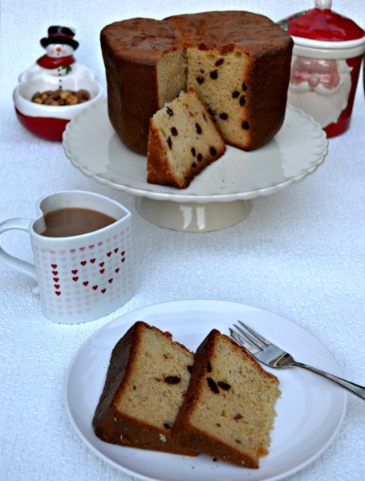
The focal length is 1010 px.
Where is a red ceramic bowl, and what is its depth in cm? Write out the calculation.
Position in the image: (49, 113)
Edge pixels: (17, 116), (102, 88)
Apparent span = sqrt((102 - 17)**2 + (116 - 88)**2) = 89 px
Real span ~ 10.5 cm
Depth = focal length * real span / apparent span = 1010 * 10.5 / 89 = 119.2 cm
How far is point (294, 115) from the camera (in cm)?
109.0
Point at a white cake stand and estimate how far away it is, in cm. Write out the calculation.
Position in the image: (207, 187)
Edge pixels: (72, 163), (315, 170)
Apparent span = sqrt((315 - 72)**2 + (170 - 163)**2) = 243 px
Real span ~ 24.3 cm
Depth = focal length * real span / apparent span = 1010 * 24.3 / 243 = 101.0 cm
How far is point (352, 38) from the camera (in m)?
1.165
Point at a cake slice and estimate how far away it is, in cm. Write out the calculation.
Position in the image: (227, 403)
Edge pixels: (216, 329), (233, 462)
Apparent span = sqrt((233 - 216)**2 + (462 - 329)**2) = 134 px
Real span ~ 10.4 cm
Depth = focal length * real span / apparent span = 1010 * 10.4 / 134 = 78.4 cm
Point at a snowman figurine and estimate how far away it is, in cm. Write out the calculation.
Position in the image: (58, 57)
Edge pixels: (21, 82), (75, 31)
Apparent span = sqrt((75 - 21)**2 + (82 - 31)**2) = 74 px
Real span ~ 8.9 cm
Depth = focal length * real span / apparent span = 1010 * 8.9 / 74 = 121.5 cm
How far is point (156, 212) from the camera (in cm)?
104.2
